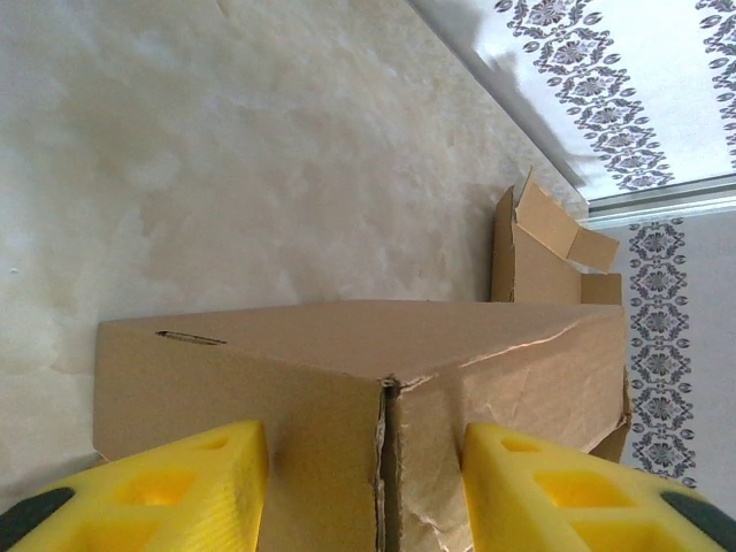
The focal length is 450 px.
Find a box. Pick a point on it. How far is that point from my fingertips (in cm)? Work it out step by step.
Where the fingertips would meet: pixel (364, 444), depth ~ 9.4 cm
Box: pixel (366, 390), depth ~ 8.0 cm
Ahead = object depth - fingertip depth = 8.0 - 9.4 = -1.4 cm
Right of the fingertips ~ 0.0 cm
Down from the fingertips ~ -1.5 cm
Total distance = sqrt(ahead**2 + right**2 + down**2) = sqrt((-1.4)**2 + 0.0**2 + (-1.5)**2) = 2.1 cm
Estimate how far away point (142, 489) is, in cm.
7.1
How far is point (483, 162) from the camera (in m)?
0.43
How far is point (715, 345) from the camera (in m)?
0.58
